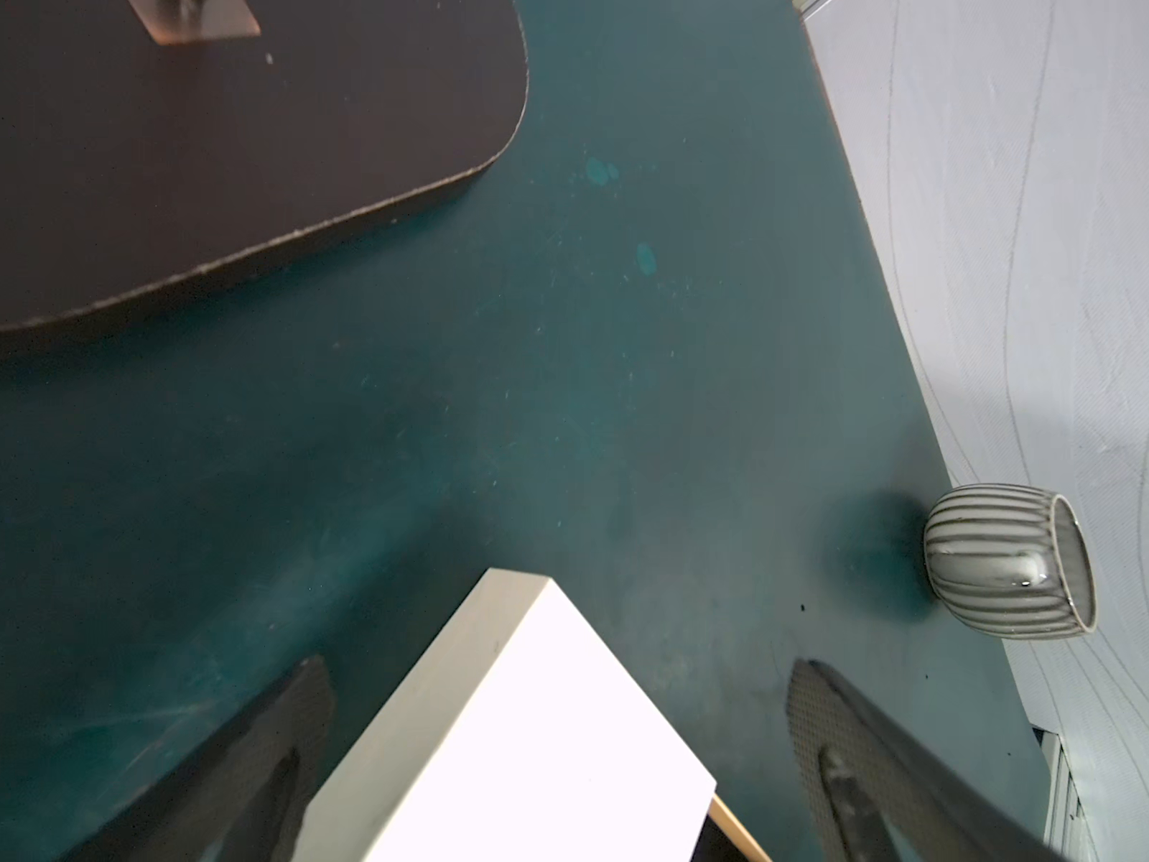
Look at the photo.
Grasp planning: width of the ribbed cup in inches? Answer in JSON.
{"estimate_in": 4.5}

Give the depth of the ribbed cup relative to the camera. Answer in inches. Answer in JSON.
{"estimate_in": 11.7}

